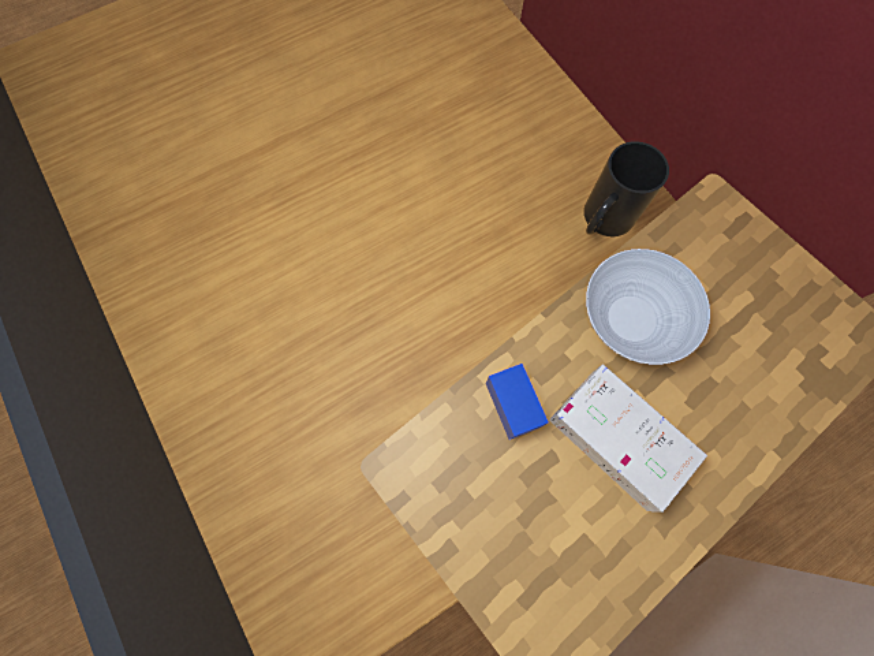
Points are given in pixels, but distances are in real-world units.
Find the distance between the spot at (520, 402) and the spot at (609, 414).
9.9 centimetres
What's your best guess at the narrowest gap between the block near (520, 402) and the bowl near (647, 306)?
9.2 centimetres
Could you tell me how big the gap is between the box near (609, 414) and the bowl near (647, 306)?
1.9 centimetres
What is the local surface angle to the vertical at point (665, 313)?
49 degrees
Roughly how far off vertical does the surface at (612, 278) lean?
42 degrees
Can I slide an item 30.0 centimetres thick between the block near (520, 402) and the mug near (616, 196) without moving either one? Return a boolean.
false
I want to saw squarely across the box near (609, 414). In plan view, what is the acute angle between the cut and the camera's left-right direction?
46 degrees
